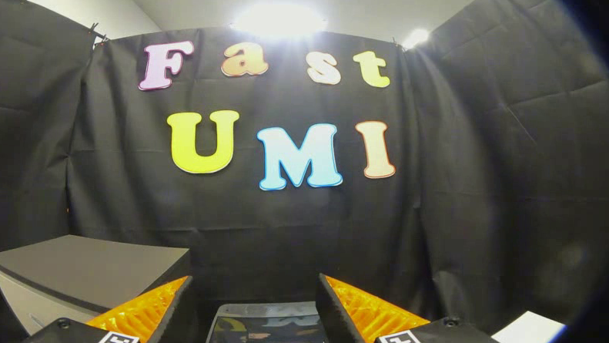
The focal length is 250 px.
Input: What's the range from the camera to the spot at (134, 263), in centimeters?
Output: That's 35.6 centimeters.
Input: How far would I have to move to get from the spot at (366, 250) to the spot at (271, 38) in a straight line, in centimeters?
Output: Roughly 127.6 centimeters.
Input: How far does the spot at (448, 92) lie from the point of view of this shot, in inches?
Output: Close to 38.0 inches.
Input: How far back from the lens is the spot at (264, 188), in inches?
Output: It's about 40.3 inches away.
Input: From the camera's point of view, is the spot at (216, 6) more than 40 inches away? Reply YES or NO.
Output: YES
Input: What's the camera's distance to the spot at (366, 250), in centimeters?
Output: Approximately 105.5 centimeters.
